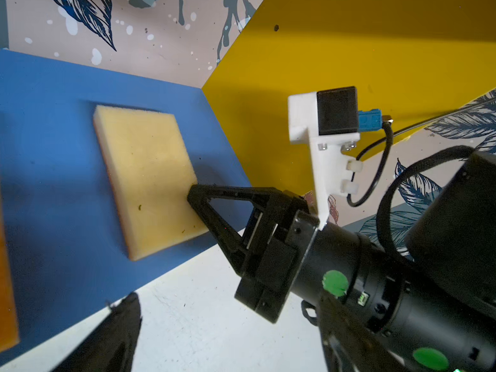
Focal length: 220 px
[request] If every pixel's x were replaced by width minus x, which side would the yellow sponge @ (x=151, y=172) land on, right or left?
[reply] Right
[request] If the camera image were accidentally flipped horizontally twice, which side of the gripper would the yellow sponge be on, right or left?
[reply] Left
